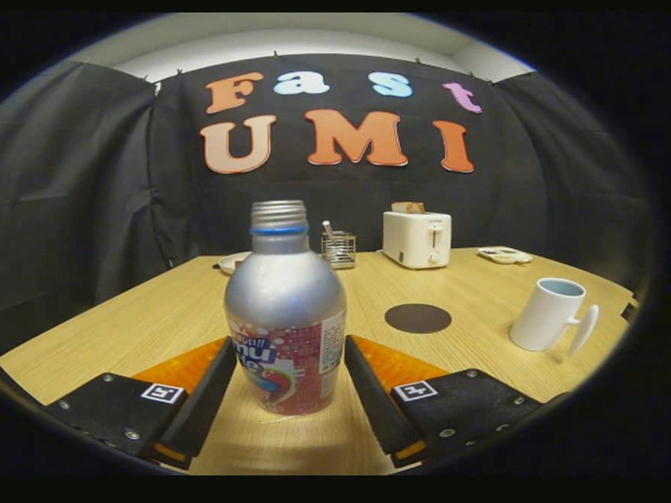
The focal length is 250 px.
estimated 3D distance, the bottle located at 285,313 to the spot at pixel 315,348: 0.032 metres
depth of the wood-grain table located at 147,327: 0.268 metres
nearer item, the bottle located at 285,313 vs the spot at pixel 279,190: the bottle located at 285,313
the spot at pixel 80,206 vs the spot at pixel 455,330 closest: the spot at pixel 455,330
